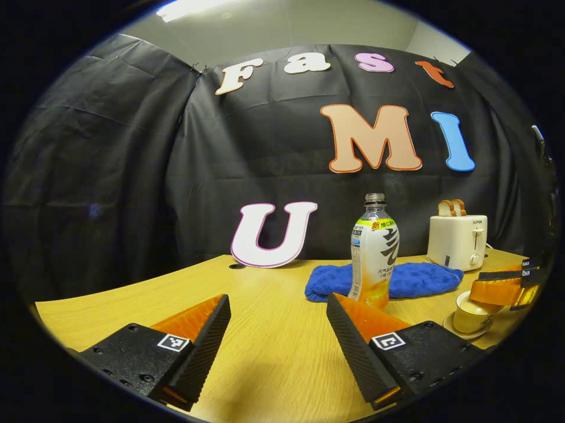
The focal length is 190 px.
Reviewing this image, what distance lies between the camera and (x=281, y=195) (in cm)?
68.8

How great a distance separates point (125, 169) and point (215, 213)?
42.4 centimetres

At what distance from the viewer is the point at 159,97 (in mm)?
597

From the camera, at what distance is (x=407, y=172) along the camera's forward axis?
0.531m

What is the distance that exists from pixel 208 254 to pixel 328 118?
76.2 centimetres

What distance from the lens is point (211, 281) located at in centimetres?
42.2

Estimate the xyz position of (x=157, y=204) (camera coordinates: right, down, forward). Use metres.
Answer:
(-0.491, -0.036, 0.624)

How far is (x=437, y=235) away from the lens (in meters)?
0.405

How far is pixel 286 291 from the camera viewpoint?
367mm

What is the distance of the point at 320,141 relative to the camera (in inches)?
24.33

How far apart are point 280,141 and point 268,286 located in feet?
1.870

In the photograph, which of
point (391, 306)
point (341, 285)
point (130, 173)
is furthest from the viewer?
point (130, 173)

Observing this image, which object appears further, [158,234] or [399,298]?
[158,234]

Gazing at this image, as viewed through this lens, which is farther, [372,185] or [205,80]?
[205,80]

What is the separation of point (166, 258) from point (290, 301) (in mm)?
593

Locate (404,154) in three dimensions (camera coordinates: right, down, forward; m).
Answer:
(0.423, -0.228, 0.526)

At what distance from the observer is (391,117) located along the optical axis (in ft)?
1.731
